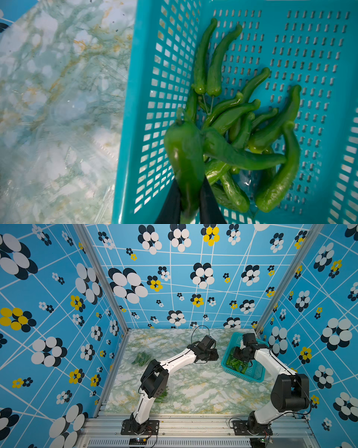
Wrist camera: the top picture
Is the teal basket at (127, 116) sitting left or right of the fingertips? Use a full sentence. In this image, the teal basket at (127, 116) sits on the gripper's left.
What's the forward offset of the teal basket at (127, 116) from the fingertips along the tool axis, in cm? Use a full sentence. Projected onto the approach axis, the distance from the fingertips to the teal basket at (127, 116) comes to 3.6 centimetres.
